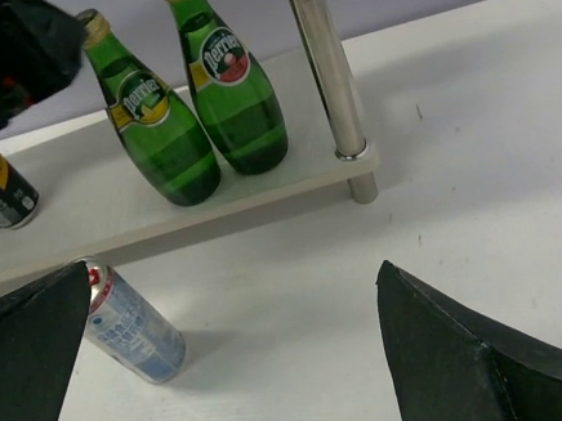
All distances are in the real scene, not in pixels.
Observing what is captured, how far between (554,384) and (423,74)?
550mm

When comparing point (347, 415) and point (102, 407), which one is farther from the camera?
point (102, 407)

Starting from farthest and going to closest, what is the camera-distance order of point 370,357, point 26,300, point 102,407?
point 102,407 → point 370,357 → point 26,300

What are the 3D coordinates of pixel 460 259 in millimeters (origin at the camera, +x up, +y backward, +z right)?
(-40, -424, 147)

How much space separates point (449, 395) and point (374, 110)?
0.493 meters

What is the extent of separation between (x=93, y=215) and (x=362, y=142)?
27.8 centimetres

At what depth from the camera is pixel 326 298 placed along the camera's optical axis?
17.35 inches

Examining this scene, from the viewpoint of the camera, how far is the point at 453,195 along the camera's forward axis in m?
0.464

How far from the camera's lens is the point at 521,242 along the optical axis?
0.417 metres

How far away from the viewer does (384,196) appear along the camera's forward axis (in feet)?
1.597

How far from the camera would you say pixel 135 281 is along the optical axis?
1.708 feet

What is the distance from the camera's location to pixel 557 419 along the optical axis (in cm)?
6.2

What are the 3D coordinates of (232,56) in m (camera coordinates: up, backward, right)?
(0.118, -0.384, -0.037)

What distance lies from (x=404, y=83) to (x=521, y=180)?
18.4 cm

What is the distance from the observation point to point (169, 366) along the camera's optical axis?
0.427 metres

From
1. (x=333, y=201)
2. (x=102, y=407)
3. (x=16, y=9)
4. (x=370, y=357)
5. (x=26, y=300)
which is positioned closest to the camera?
(x=26, y=300)

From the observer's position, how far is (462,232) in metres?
0.439

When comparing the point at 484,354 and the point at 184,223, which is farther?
the point at 184,223

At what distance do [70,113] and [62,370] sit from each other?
0.718m

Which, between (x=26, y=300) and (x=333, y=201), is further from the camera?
(x=333, y=201)

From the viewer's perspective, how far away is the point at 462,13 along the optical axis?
0.617 m

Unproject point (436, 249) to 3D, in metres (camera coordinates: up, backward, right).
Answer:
(-0.033, -0.437, 0.131)

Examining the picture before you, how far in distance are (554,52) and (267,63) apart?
0.298 m
